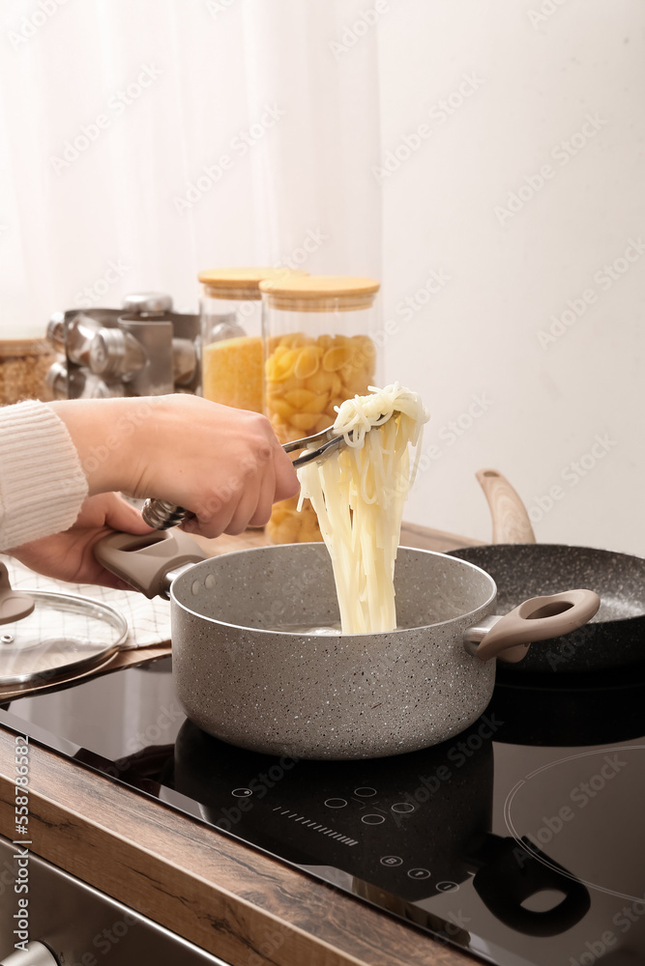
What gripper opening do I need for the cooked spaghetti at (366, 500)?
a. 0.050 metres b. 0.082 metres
b
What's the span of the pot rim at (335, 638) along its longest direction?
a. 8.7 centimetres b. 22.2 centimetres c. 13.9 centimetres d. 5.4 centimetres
b
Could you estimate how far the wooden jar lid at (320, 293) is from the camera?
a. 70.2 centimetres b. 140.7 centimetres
b
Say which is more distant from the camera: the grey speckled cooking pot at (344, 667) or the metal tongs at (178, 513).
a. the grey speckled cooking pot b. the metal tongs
b
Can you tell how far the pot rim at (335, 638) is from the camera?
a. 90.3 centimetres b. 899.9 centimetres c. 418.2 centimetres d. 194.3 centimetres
a
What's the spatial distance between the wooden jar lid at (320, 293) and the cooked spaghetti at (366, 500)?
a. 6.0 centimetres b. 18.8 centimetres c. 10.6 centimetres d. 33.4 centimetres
d
